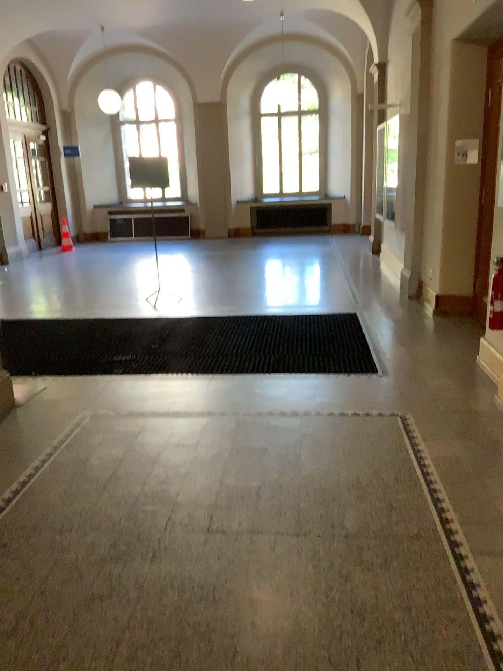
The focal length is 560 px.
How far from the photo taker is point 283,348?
4844 millimetres

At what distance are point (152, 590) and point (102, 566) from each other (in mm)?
268

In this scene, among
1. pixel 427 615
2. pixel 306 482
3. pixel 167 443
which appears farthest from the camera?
pixel 167 443

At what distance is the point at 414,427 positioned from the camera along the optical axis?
335 centimetres

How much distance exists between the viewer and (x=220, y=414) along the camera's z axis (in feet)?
12.0

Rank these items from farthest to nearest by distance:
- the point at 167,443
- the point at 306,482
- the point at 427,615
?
the point at 167,443 > the point at 306,482 > the point at 427,615

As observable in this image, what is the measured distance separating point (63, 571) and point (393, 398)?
2359 millimetres

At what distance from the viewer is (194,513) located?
2594 millimetres

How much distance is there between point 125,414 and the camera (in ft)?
12.1

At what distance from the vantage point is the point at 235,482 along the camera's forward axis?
9.30 ft

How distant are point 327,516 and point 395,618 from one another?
63 centimetres

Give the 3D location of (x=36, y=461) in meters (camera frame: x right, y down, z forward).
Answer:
(-1.19, 0.74, 3.11)

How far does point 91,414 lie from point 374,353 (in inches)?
91.3

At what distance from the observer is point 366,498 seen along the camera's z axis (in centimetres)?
265

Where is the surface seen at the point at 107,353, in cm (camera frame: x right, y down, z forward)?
(-126, 23, 493)

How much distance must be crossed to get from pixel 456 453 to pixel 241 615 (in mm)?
1579

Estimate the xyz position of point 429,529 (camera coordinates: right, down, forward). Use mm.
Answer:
(770, 865, 2408)

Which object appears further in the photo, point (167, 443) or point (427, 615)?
point (167, 443)

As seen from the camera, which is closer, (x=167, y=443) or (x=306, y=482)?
(x=306, y=482)

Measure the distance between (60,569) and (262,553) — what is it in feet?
2.68

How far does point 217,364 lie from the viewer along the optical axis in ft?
15.0

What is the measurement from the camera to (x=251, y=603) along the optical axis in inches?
80.4
